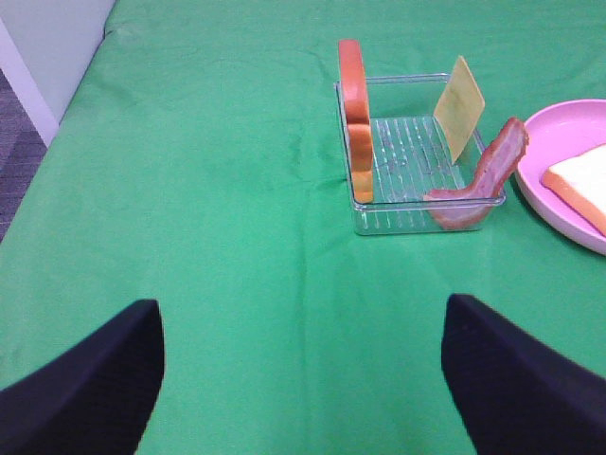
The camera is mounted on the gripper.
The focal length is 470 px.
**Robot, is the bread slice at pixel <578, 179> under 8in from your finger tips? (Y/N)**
N

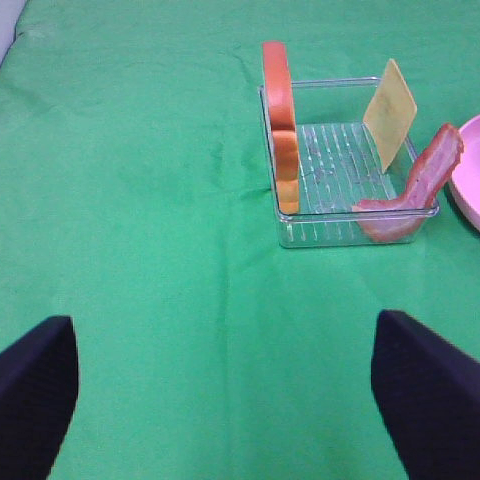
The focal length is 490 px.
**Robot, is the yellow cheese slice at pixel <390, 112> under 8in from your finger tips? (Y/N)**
N

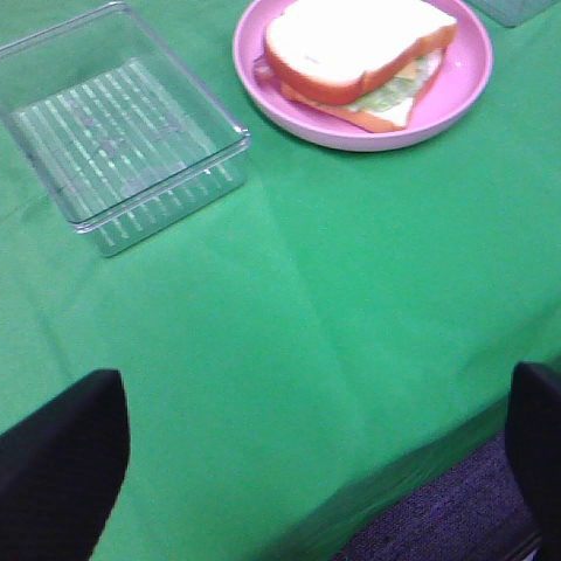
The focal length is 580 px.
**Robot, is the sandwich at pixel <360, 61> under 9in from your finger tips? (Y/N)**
N

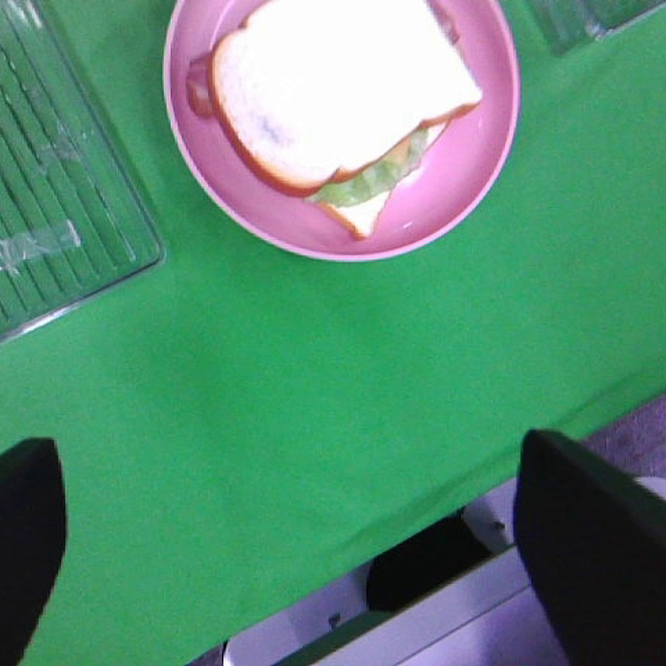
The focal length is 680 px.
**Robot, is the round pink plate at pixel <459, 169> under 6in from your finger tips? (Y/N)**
N

